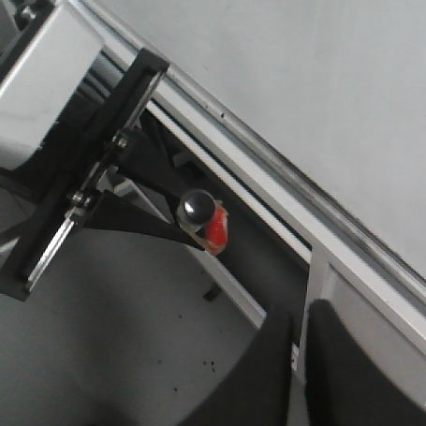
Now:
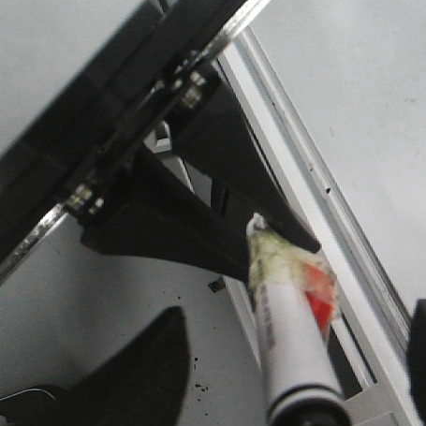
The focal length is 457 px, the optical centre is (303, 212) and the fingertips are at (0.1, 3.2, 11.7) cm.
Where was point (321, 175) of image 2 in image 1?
[214, 106]
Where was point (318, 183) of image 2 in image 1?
[215, 114]
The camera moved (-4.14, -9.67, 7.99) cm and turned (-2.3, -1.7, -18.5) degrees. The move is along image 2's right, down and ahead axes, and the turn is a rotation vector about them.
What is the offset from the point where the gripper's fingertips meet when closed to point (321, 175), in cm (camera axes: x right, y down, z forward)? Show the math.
Same point in image 1: (214, 106)
Lens distortion: small
Without the rotation = (214, 106) rotated by (2.3, 1.7, 18.5) degrees = (268, 66)
Disparity in y = 66 - 175 = -109 px
Pixels from centre = 66 - 212 = -146 px
Depth = (focal length × move down - pixels from centre × move ahead) / disparity = (457 × (-9.67) - (-146) × 7.99) / (-109) = (-4419.19 - (-1166.54)) / (-109) = -3252.65 / (-109) = 29.8 cm
Right of the camera = (x - centre x) × depth / focal length = (321 - 303) × 29.8 / 457 = 1.2 cm
Down from the camera = (y - centre y) × depth / focal length = (175 - 212) × 29.8 / 457 = -2.4 cm
From the fingertips = (right, down, depth) - fingertips = (1.2, -2.4, 29.8) - (0.1, 3.2, 11.7) = (1.1, -5.6, 18.1) cm
Between the fingers? no
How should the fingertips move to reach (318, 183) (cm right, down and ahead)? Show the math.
Same point in image 1: (215, 114)
Lens distortion: small
Without the rotation = (215, 114) rotated by (2.3, 1.7, 18.5) degrees = (267, 74)
Disparity in y = 74 - 183 = -109 px
Pixels from centre = 74 - 212 = -138 px
Depth = (focal length × move down - pixels from centre × move ahead) / disparity = (457 × (-9.67) - (-138) × 7.99) / (-109) = (-4419.19 - (-1102.62)) / (-109) = -3316.57 / (-109) = 30.4 cm
Right of the camera = (x - centre x) × depth / focal length = (318 - 303) × 30.4 / 457 = 1.0 cm
Down from the camera = (y - centre y) × depth / focal length = (183 - 212) × 30.4 / 457 = -1.9 cm
From the fingertips = (right, down, depth) - fingertips = (1.0, -1.9, 30.4) - (0.1, 3.2, 11.7) = (0.9, -5.1, 18.7) cm
Between the fingers? no
